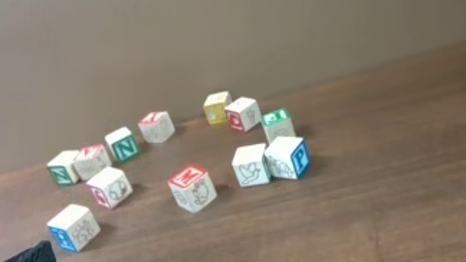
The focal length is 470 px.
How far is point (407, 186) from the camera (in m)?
0.40
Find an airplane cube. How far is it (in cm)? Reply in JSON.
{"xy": [74, 226], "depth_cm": 43.3}
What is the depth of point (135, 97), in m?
0.63
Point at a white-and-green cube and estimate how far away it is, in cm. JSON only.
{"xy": [278, 123], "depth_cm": 50.1}
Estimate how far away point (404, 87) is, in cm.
55.9
